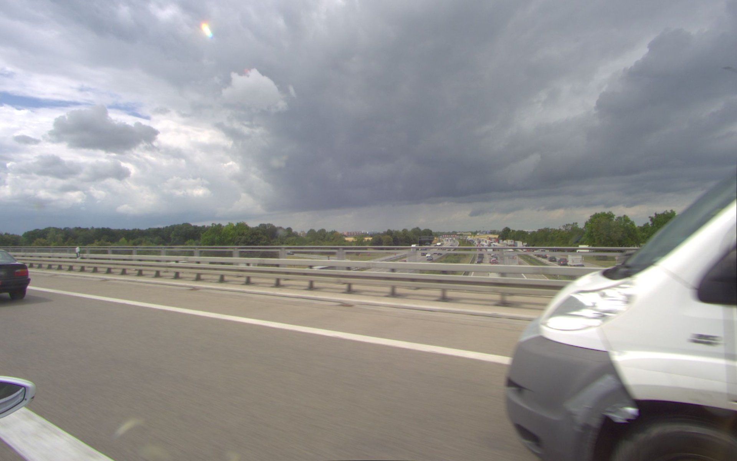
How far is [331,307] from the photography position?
8.52m

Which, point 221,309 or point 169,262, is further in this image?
point 169,262

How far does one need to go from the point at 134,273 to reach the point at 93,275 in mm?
1901

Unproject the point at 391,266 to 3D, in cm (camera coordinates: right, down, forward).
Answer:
(55, 69, 931)

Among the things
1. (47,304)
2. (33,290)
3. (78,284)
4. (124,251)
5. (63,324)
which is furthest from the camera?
(124,251)

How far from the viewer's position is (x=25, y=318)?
24.1 ft

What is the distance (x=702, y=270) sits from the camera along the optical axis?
220 centimetres

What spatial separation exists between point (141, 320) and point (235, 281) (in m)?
5.59

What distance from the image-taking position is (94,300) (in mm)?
9620

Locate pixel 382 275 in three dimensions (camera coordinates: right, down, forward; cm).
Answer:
(32, 89, 919)

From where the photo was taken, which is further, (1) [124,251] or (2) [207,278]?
(1) [124,251]

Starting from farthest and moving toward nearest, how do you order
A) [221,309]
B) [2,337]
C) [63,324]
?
[221,309] → [63,324] → [2,337]

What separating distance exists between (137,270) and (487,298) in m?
15.6

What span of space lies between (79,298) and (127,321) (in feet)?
13.8

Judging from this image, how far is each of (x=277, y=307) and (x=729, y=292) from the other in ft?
25.7

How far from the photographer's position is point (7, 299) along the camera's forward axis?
9.63 metres

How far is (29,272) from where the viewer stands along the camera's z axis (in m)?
9.34

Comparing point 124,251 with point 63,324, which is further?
point 124,251

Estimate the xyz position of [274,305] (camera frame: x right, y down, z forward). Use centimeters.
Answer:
(-221, 152, 880)

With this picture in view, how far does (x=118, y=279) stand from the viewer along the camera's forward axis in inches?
574

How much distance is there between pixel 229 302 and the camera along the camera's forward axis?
9.10 meters

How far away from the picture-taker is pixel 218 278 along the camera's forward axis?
13.5 metres

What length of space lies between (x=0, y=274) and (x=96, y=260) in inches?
359
